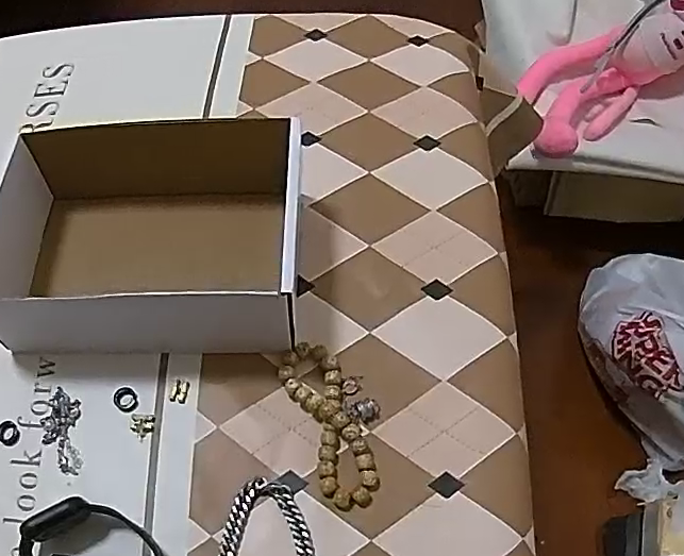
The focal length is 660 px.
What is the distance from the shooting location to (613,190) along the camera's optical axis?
0.847 m

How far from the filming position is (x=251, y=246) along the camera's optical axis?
0.410 m

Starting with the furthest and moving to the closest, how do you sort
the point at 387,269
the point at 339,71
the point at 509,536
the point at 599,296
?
the point at 599,296, the point at 339,71, the point at 387,269, the point at 509,536

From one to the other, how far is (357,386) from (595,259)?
0.699m

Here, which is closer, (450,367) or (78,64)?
(450,367)

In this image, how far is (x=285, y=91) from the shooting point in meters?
0.487

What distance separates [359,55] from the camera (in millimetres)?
512

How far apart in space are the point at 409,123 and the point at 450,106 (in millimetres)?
38

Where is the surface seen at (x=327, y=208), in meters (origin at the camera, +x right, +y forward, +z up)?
(-0.010, 0.430, 0.045)

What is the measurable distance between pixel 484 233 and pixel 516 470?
0.157 meters

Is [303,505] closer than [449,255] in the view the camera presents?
Yes

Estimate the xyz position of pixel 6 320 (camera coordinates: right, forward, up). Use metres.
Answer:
(-0.188, 0.333, -0.018)

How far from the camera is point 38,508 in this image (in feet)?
1.059

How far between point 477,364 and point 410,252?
0.278 ft

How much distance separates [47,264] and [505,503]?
0.320m

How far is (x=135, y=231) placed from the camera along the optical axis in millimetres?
415

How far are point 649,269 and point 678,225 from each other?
21.0 centimetres

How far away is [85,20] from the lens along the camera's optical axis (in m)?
1.250

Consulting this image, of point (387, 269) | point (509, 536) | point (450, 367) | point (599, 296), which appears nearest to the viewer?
point (509, 536)

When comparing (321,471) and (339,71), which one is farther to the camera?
(339,71)

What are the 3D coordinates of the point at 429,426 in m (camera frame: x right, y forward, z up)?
(0.048, 0.355, -0.082)

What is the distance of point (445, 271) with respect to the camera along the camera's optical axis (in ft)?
1.334

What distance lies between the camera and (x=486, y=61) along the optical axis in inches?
22.08
